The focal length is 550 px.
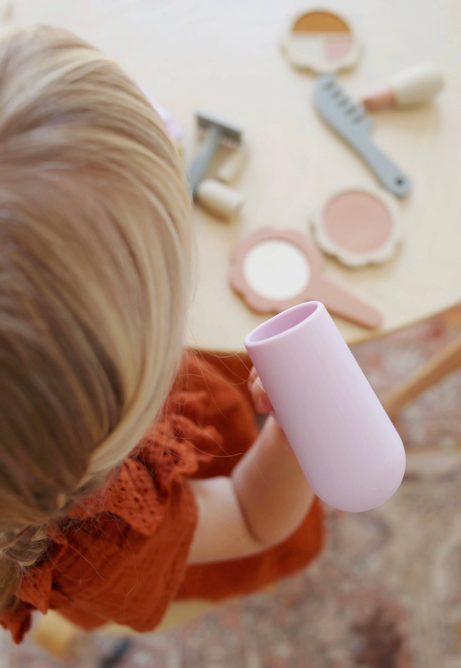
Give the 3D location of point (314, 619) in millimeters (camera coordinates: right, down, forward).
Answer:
(143, 487, 944)

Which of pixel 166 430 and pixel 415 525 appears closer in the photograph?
pixel 166 430

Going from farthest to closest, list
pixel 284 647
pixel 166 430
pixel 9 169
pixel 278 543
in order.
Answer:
pixel 284 647 > pixel 278 543 > pixel 166 430 > pixel 9 169

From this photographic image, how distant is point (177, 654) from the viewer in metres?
0.93

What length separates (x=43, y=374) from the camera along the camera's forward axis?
0.87 feet

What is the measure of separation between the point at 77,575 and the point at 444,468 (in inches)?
31.0

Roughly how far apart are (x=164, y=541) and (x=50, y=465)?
20cm

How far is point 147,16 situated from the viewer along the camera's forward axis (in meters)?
0.68

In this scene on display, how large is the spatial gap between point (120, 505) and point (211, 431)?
6.3 inches

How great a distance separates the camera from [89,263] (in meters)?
0.27

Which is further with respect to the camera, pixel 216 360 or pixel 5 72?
pixel 216 360

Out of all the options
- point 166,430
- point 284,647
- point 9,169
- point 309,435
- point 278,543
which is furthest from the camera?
point 284,647

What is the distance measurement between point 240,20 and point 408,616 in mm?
941

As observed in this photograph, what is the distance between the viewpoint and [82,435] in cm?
29

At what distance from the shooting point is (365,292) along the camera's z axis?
55cm

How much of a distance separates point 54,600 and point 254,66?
1.95 feet

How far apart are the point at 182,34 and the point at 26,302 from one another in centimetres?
55

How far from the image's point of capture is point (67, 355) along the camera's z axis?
0.87 feet

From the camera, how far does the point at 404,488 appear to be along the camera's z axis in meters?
1.01

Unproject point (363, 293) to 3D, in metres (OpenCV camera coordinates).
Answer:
(0.13, -0.04, 0.55)

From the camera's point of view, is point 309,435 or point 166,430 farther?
point 166,430

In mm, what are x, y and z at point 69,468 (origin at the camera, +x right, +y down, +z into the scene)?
(-87, 72, 298)

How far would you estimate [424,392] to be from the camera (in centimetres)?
106
